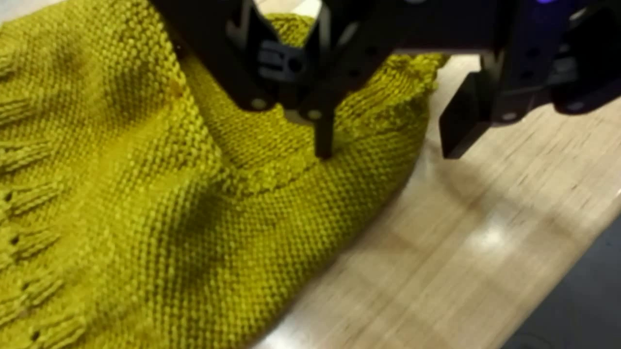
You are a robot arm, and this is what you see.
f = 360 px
Give me the depth of the spot at pixel (x=149, y=260). A rough figure will do. Write numbers in words.

fourteen centimetres

Distance of the spot at pixel (x=360, y=153) from the lens? A rough figure will do. Write numbers in words.

fifteen centimetres

Checking: how far is the spot at pixel (x=342, y=152) from my camera right now? A rough figure will do. Write numbers in words.

sixteen centimetres

How far from the spot at pixel (x=360, y=153) is the spot at pixel (x=149, y=260)? A rough figure will do. Write numbers in words.

ten centimetres

